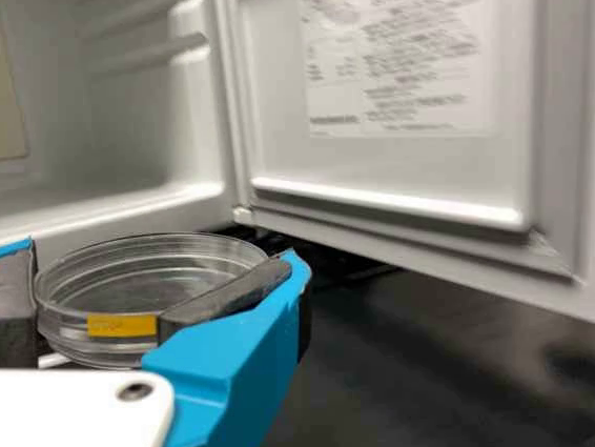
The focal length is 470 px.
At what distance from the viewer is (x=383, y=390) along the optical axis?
246 mm

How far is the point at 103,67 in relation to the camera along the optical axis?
1.887 feet

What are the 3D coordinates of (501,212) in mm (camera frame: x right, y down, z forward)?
(100, -5, 234)

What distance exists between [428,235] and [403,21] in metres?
0.119

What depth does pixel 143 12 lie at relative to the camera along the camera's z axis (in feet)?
1.609

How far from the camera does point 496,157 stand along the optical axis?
9.16 inches

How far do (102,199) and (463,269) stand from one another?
34.4 cm

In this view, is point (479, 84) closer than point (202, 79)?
Yes

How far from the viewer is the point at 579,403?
22.4cm

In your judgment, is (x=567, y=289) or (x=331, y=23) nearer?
(x=567, y=289)

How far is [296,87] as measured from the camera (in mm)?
352

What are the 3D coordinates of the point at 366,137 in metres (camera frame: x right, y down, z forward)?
(0.044, -0.055, 0.302)

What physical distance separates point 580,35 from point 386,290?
217 millimetres

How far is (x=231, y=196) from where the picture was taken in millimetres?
472

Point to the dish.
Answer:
(145, 285)

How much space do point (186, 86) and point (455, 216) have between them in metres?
0.316

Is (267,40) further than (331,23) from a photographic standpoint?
Yes

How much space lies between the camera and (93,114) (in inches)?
24.14
